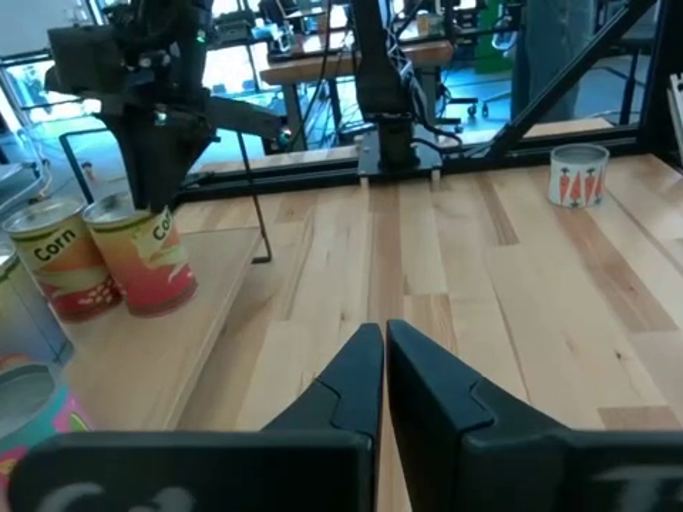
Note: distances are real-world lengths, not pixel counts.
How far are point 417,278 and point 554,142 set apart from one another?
373 mm

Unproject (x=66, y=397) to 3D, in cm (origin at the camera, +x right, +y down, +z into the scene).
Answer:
(-16.0, 8.2, 26.3)

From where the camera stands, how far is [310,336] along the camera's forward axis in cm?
42.1

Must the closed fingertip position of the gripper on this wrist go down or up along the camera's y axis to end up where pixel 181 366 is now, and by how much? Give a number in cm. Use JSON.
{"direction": "down", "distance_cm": 6.3}

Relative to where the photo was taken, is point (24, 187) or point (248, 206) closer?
point (248, 206)

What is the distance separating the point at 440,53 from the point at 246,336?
1.621 m

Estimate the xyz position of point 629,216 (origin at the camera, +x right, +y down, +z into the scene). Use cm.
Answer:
(32.5, -4.4, 51.9)

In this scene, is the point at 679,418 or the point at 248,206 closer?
the point at 679,418

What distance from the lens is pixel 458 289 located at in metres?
0.449

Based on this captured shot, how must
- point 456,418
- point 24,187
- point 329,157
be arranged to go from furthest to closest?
point 24,187 → point 329,157 → point 456,418

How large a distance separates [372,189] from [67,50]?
44.7 cm

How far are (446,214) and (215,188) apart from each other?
0.366 metres

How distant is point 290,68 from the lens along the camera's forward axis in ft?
6.120

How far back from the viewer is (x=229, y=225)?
644 mm

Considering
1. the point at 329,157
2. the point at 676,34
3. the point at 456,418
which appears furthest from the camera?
the point at 329,157

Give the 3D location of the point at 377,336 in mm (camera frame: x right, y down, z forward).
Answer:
(8, 17, 96)

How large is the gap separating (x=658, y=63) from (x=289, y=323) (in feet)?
1.886

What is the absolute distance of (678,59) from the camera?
584 millimetres

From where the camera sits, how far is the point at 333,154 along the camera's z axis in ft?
2.669

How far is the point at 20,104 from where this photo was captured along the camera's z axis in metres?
3.639

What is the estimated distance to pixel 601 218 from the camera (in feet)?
1.721

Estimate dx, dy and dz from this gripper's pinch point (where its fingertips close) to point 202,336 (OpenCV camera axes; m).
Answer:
(-0.122, 0.045, 0.263)

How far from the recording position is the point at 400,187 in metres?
0.677

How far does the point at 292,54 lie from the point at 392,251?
66.32 inches

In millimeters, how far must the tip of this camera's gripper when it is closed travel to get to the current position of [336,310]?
340

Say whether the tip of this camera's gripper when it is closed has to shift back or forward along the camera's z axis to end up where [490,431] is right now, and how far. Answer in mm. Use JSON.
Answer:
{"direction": "back", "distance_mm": 52}

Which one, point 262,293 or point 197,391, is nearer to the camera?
point 197,391
